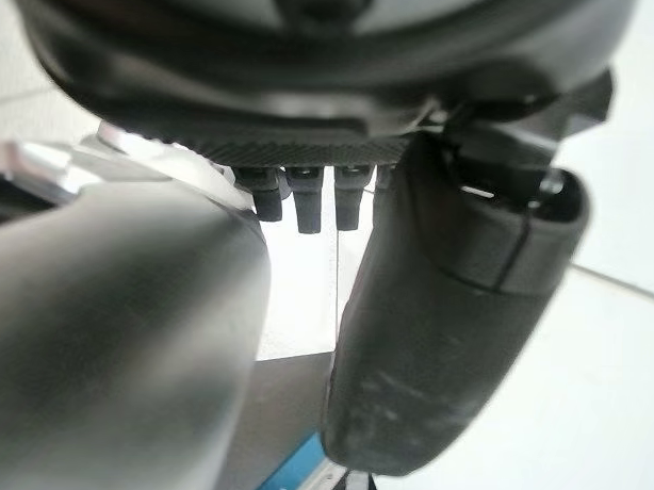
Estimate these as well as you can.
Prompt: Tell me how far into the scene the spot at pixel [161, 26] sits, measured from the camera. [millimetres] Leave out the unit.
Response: 47

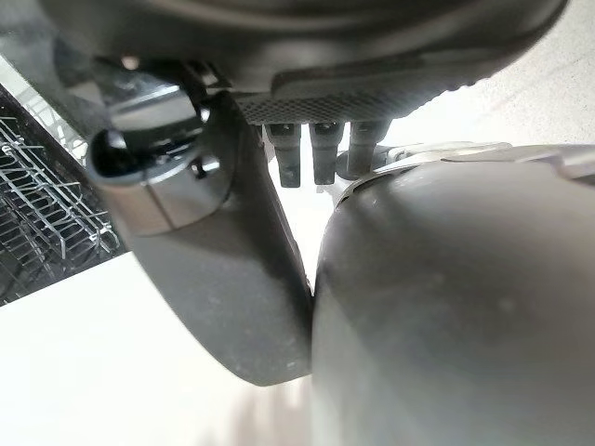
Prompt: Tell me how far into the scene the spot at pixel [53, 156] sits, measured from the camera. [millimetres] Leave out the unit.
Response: 576

